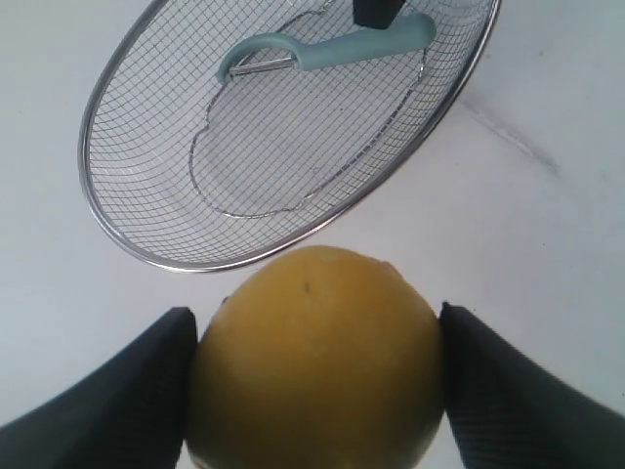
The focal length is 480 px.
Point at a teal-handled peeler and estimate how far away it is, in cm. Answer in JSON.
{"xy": [337, 54], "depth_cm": 35.8}
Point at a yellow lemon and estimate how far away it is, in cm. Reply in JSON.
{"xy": [316, 362], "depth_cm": 9.0}
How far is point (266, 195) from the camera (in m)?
0.349
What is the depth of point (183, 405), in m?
0.106
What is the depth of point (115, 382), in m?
0.083
